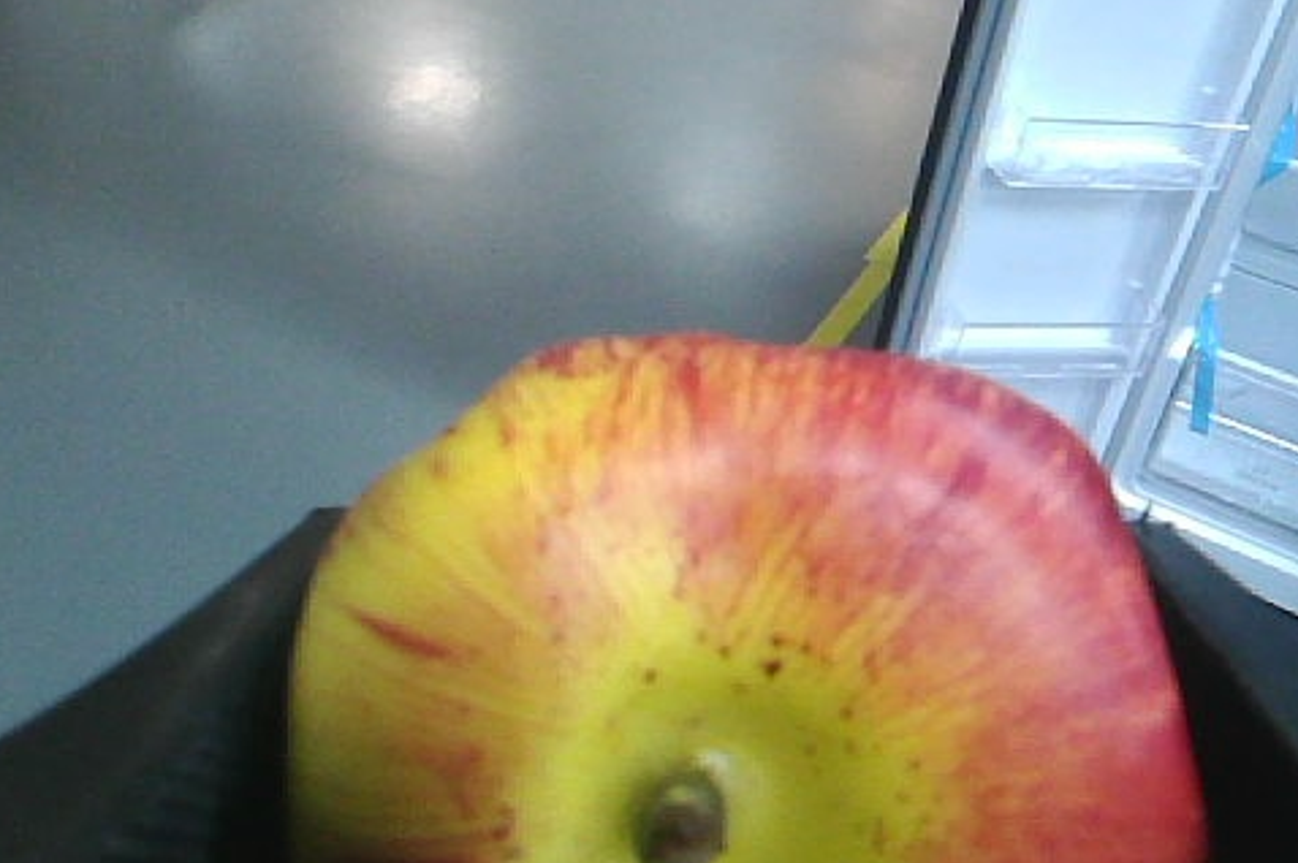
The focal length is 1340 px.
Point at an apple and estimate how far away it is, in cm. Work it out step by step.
Location: (737, 652)
Opposite edges: (297, 652), (1166, 652)
Size in the image = 1166 - 297 = 869 px
Actual size ≈ 5.9 cm
Distance from the camera = focal length * actual size / size in the image = 1340 * 5.9 / 869 = 9.1 cm
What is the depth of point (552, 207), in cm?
256.7
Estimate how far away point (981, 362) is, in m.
1.630
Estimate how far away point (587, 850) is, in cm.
8.6
